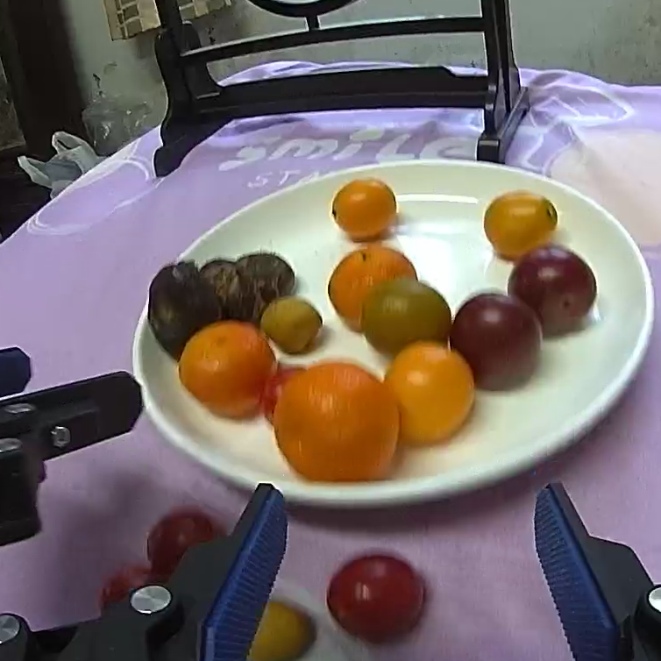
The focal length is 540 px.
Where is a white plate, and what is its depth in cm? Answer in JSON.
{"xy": [441, 249], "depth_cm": 31.7}
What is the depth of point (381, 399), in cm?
18.4
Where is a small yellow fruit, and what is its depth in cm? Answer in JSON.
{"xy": [285, 633], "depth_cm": 15.8}
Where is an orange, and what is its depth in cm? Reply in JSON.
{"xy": [333, 419], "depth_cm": 17.6}
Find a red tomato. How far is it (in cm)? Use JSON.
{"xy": [373, 593], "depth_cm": 15.7}
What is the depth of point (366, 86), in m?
0.454
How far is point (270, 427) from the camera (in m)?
0.230
